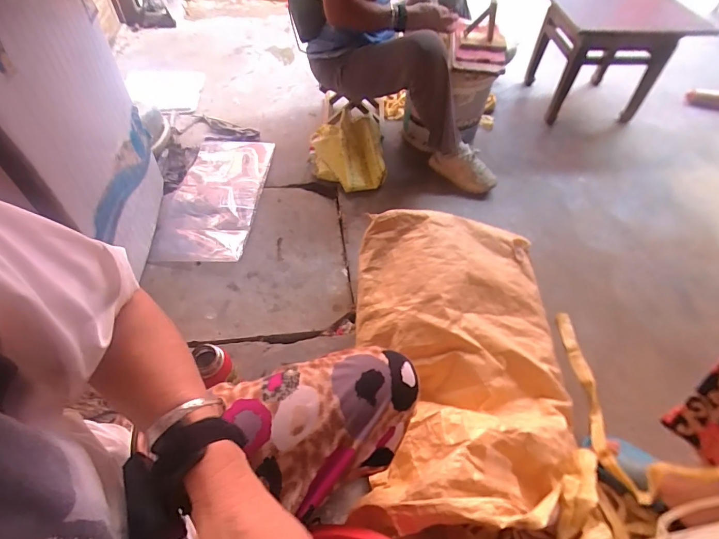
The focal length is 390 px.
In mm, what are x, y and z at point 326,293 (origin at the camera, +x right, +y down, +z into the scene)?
(-89, 64, 1053)

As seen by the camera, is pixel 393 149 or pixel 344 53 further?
pixel 393 149

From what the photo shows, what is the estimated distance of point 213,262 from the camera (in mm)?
1072

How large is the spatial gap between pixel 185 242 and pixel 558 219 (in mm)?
1083

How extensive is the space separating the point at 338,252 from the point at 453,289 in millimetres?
429

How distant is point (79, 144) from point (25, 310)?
2.245 feet

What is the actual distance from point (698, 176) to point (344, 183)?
112.4 centimetres

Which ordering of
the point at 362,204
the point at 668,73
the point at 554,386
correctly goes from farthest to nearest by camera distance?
the point at 668,73
the point at 362,204
the point at 554,386

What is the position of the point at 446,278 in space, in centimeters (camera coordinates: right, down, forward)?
(18.3, 1.8, 82.3)

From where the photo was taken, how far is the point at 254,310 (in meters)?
1.015

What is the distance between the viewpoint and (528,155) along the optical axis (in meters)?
1.342

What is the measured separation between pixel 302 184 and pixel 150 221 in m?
0.476

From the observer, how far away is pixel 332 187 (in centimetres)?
126.4

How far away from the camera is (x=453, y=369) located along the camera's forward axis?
77.6 cm

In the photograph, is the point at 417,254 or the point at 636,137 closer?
the point at 417,254

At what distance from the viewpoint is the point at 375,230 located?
3.054ft

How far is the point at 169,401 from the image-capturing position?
29.6 cm

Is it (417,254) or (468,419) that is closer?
(468,419)

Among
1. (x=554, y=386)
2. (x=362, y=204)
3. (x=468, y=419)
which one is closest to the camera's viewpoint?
(x=468, y=419)

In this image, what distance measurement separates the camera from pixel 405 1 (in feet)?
3.575

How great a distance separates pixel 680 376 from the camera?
2.836 feet

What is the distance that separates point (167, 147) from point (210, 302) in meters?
0.702

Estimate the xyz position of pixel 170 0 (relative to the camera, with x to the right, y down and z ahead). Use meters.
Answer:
(-1.010, -1.438, 2.099)
